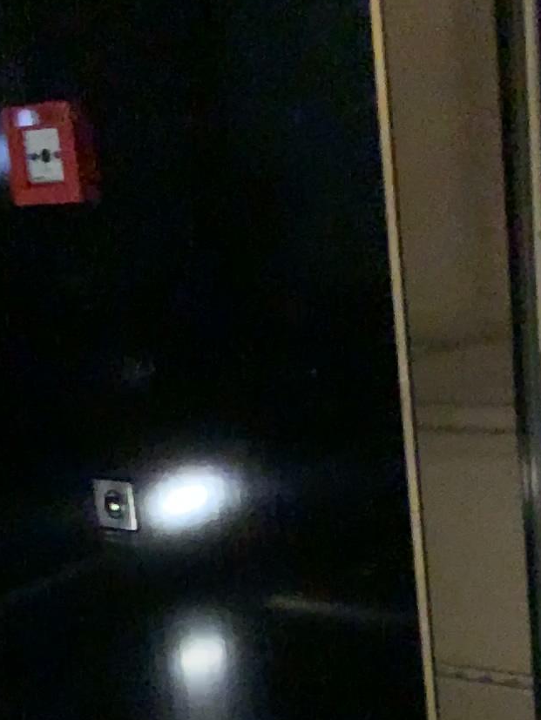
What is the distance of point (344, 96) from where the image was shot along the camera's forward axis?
1684mm

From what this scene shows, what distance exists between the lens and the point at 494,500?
1.88 m

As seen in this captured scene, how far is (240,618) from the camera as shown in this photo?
1967 mm

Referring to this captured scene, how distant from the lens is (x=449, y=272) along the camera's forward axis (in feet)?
5.89
